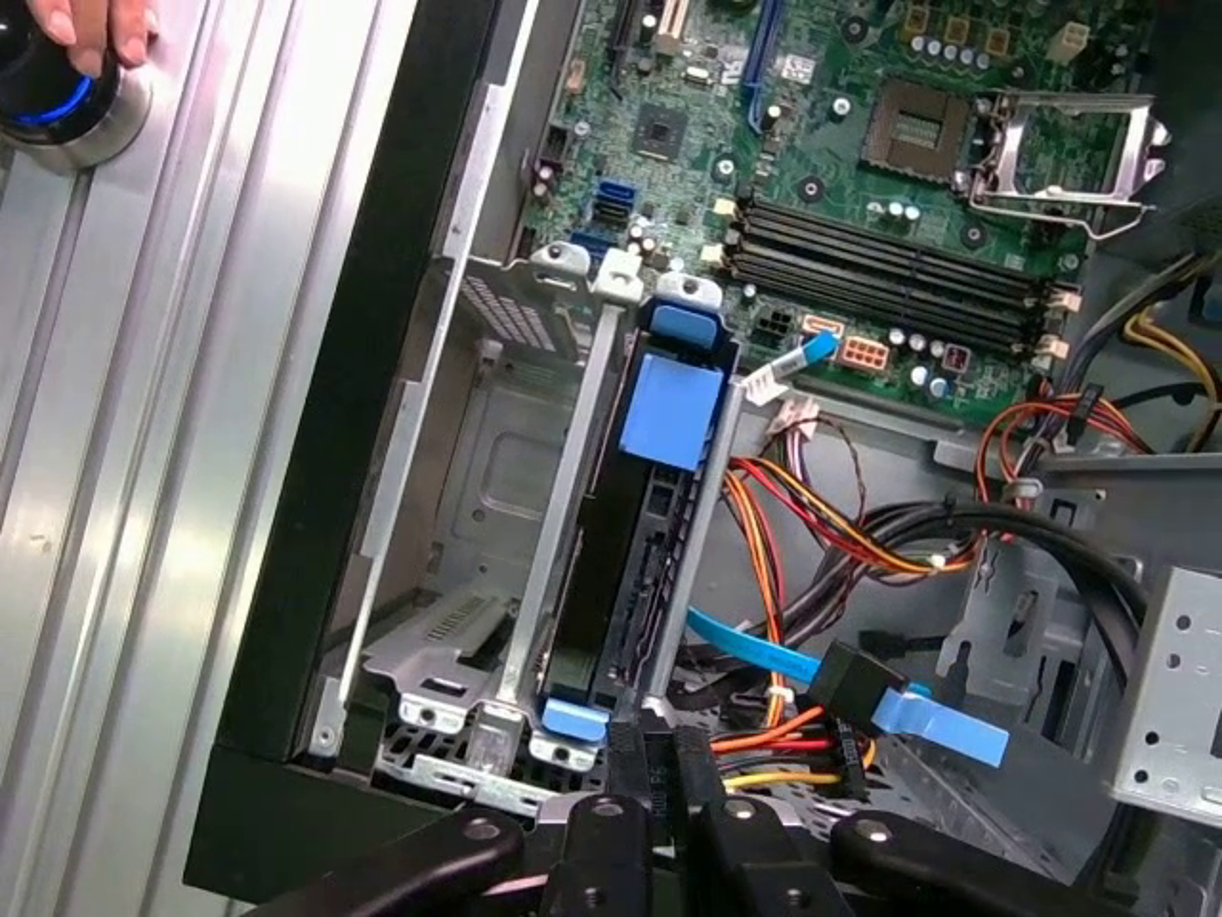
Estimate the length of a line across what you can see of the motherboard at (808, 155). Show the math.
Actual size ≈ 23.6 cm
Endpoints: (557, 96), (1089, 221)
Size in the image = √((1089 − 557)² + (221 − 96)²) = 546 px
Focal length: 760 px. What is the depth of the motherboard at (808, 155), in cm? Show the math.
Distance from the camera = focal length × actual size ÷ size in the image = 760 × 23.6 ÷ 546 = 32.8 cm
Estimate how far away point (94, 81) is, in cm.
33.4
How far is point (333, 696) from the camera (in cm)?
18.5
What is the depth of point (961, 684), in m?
0.29
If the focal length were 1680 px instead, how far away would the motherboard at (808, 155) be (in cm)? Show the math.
Distance from the camera = focal length × actual size ÷ size in the image = 1680 × 23.6 ÷ 546 = 72.6 cm
